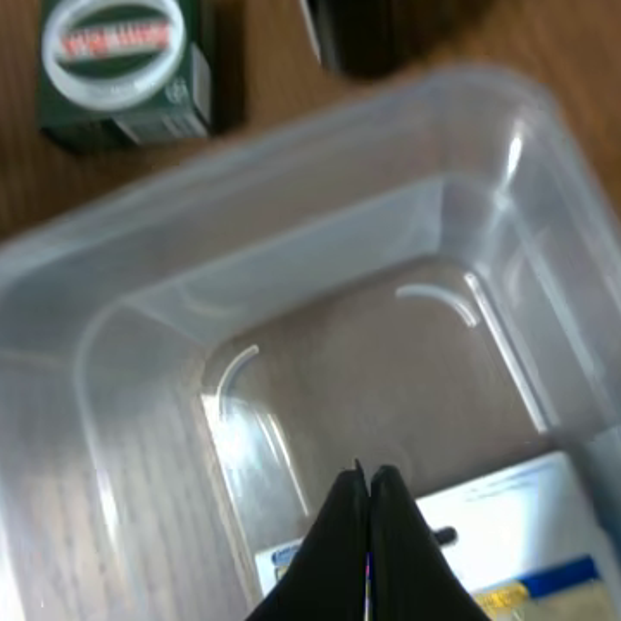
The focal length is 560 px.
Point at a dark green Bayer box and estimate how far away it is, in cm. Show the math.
Position in the image: (125, 49)
Opposite edges: (40, 75), (211, 75)
Size in the image = 211 − 40 = 171 px
True size ≈ 6.3 cm
Distance = focal length × true size ÷ size in the image = 560 × 6.3 ÷ 171 = 20.6 cm
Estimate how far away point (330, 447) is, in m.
0.195
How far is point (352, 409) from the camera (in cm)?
19.7
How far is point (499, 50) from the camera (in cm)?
21.7
